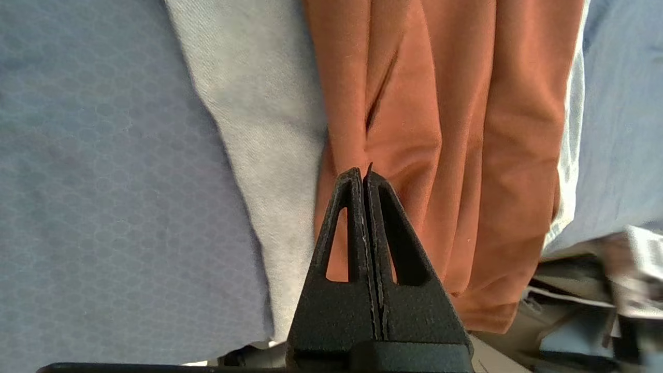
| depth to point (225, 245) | 0.202 m |
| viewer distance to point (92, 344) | 0.181 m |
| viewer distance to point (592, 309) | 1.179 m |
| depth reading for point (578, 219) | 0.535 m |
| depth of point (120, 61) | 0.154 m |
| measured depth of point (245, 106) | 0.180 m |
